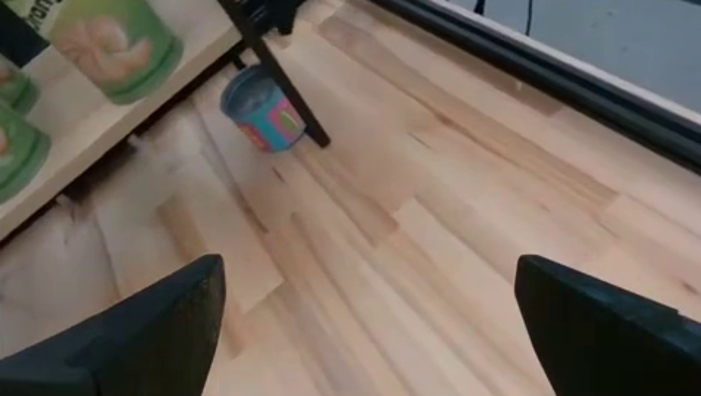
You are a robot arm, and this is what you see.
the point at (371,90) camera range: 45.9 centimetres
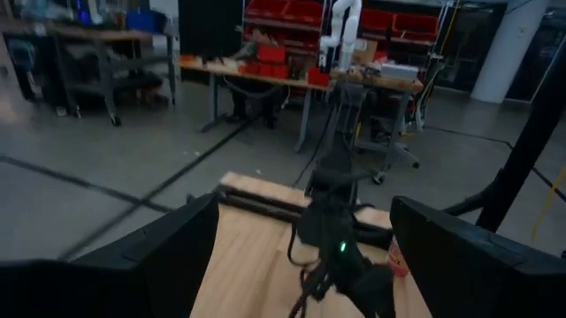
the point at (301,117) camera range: 438.7 centimetres
